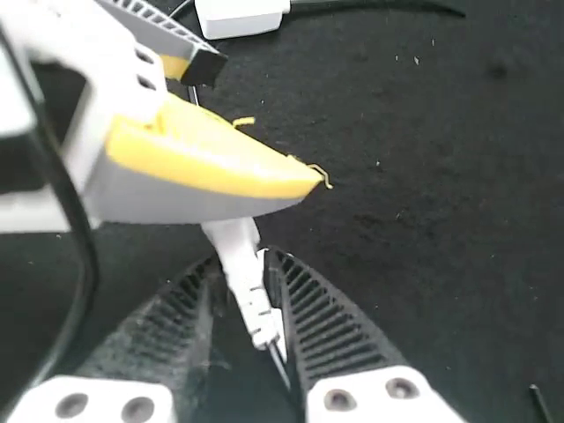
- What distance is the white plug at (x=247, y=295) from the camera at? Give it in centimeters. Roughly is fine.
- 12 cm
- Compute the depth of the point at (x=178, y=238) in camera coordinates. Give it in centimeters. Roughly is fine.
- 21 cm
- Is it the point at (x=324, y=22) or the point at (x=344, y=345) that's farther from the camera?
- the point at (x=324, y=22)
- Say the depth of the point at (x=135, y=237). Give it in centimeters. Roughly is fine.
- 21 cm
- So how much further back is the point at (x=343, y=60) than the point at (x=405, y=287), then? Give it in centimeters. Roughly is fine.
- 4 cm
- Give the depth of the point at (x=41, y=211) relative to the camera. Give it in centimeters. Roughly is fine.
- 8 cm
